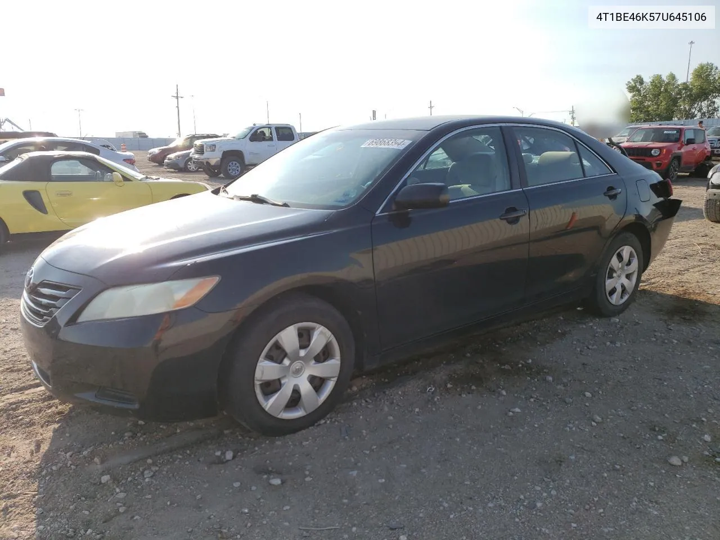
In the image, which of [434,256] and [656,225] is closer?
[434,256]

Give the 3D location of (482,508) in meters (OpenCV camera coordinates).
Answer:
(0.53, 1.03, 2.54)

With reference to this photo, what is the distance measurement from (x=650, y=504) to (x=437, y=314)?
57.8 inches

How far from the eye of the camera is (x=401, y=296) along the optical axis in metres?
3.33

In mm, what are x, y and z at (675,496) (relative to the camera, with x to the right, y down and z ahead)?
(1398, 1006, 2596)

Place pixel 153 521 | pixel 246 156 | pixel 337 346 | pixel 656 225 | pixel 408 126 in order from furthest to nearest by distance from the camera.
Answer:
pixel 246 156
pixel 656 225
pixel 408 126
pixel 337 346
pixel 153 521

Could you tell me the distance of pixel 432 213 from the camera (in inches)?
136

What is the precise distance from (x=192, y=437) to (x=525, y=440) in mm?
1749

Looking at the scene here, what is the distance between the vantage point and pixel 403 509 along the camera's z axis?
2537mm

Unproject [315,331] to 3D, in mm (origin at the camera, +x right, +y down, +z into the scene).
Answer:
(-229, 316, 3035)

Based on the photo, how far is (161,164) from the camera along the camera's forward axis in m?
28.6

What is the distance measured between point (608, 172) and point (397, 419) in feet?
9.12

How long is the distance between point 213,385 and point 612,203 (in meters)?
3.38

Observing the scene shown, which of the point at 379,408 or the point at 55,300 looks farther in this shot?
the point at 379,408

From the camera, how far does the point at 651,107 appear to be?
176 feet

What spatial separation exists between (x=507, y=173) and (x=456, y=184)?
46cm

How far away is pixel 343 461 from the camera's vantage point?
9.47 ft

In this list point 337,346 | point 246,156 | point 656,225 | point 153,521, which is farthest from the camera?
point 246,156

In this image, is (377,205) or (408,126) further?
(408,126)

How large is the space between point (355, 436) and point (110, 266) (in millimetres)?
1507

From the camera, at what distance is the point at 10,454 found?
2.95m

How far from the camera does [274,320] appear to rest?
2859 mm

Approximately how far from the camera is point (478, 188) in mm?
3803
